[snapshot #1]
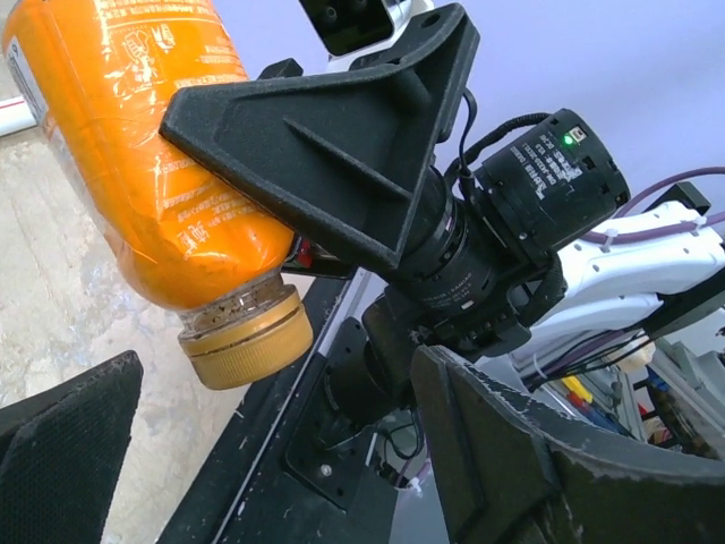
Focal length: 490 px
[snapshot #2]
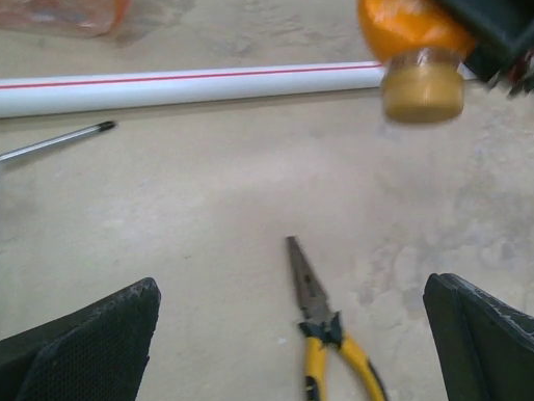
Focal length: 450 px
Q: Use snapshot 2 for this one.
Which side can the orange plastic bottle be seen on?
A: Right.
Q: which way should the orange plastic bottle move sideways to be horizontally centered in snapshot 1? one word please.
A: Right.
